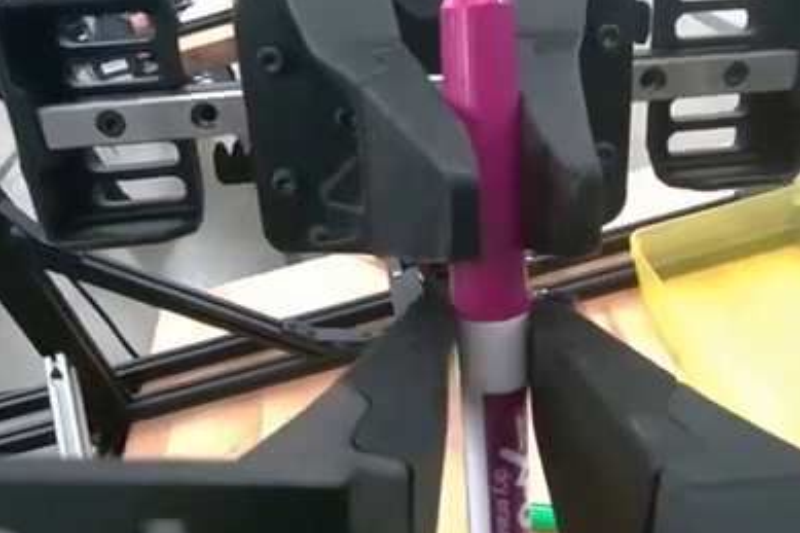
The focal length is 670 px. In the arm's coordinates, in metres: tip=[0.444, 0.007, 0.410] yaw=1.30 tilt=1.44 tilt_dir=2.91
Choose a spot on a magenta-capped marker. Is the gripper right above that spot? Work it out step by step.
Magenta-capped marker: at (478, 23)
Where the gripper would land: (483, 340)
Error right in the image ≈ 0.009 m
Error up in the image ≈ 0.014 m
Image right, in the arm's axes = (cos(yaw), sin(yaw)) = (cos(1.30), sin(1.30)) = (0.267, 0.964)
Image up, in the arm's axes = (-sin(yaw), cos(yaw)) = (-0.964, 0.267)
Move = error right × image right + error up × image up = 0.009 × (0.267, 0.964) + 0.014 × (-0.964, 0.267) = (-0.011, 0.012) m
Goal = tip + move = (0.444, 0.007) + (-0.011, 0.012) = (0.433, 0.019) m
Distance to move = √((-0.011)² + 0.012²) = 0.016 m
Lined up (within 0.02 m)? 0.016 < 0.02, so yes
